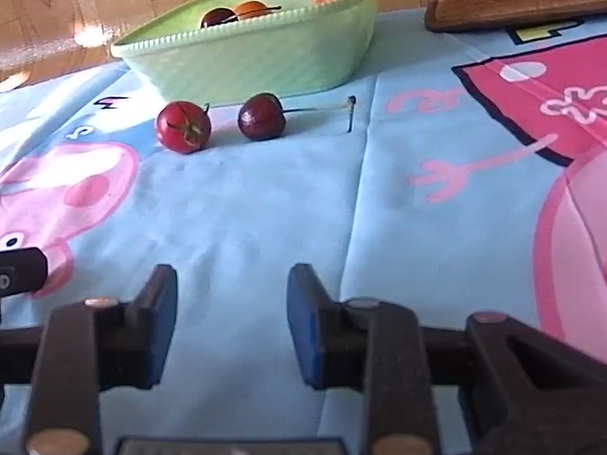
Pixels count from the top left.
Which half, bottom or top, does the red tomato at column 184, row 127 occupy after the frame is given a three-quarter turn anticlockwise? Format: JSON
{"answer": "top"}
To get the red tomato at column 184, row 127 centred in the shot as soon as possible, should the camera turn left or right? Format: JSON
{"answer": "left"}
